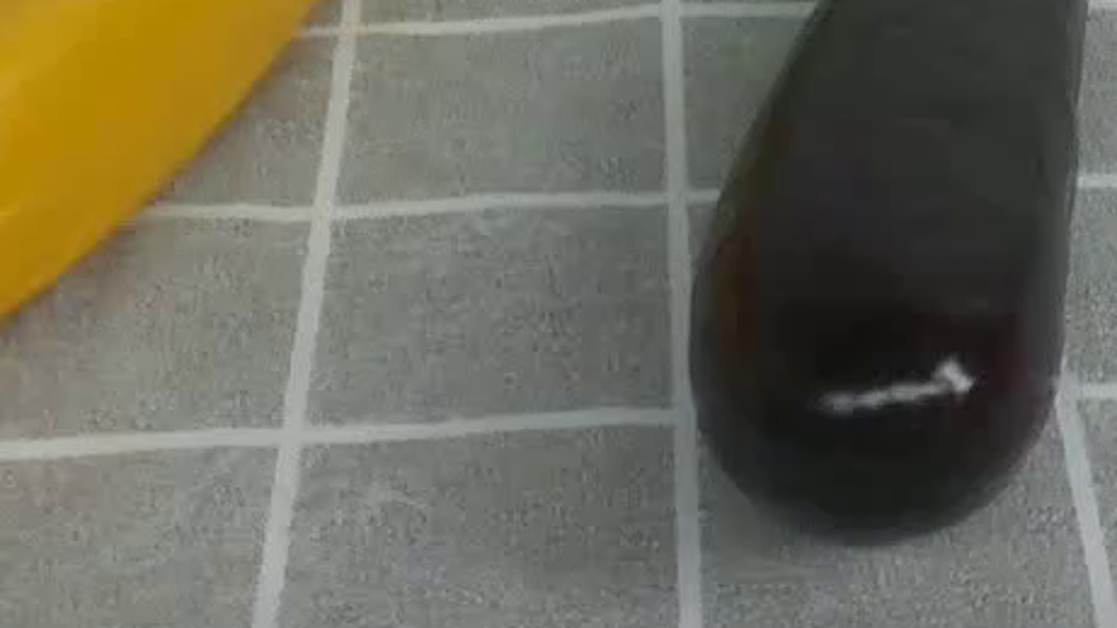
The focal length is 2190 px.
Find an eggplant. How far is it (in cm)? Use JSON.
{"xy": [875, 350], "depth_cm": 23.0}
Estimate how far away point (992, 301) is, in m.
0.235
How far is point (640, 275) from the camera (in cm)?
29.3
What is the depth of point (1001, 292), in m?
0.237
